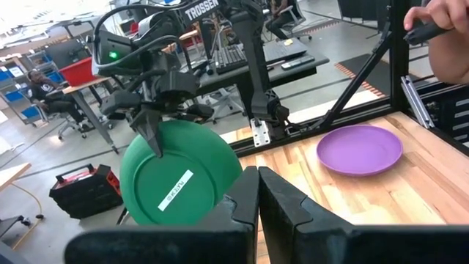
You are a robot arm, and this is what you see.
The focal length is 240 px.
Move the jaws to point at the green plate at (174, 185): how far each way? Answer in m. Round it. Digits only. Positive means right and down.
-0.11, 0.16

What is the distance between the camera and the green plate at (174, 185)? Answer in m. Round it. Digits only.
0.40

